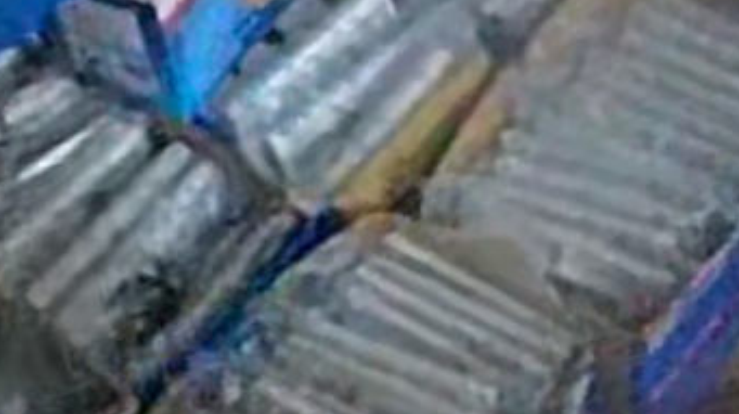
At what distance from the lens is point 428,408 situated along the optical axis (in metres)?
0.836

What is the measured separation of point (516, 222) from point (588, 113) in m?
0.091

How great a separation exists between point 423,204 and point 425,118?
5.2 cm

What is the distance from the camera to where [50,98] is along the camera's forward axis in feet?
3.269

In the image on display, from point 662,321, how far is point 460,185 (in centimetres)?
13.8

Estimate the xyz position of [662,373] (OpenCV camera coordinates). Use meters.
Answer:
(0.150, 0.086, 0.880)

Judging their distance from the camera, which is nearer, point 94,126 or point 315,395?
point 315,395

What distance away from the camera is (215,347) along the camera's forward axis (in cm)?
86.6

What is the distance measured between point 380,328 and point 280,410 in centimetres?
6.6

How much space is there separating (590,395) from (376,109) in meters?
0.201

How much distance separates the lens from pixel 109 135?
971 millimetres

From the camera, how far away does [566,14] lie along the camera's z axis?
98.3 cm

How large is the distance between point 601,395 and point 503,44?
0.743 feet

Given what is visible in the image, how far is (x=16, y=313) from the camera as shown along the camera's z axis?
35.70 inches

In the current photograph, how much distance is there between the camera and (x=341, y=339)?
0.867 metres

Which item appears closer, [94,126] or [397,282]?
[397,282]

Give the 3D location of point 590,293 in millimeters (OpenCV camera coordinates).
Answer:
(111, 44, 865)

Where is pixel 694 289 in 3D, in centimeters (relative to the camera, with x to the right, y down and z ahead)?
(16.3, 4.2, 85.7)

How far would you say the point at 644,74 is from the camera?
959mm

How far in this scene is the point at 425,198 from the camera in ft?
2.996
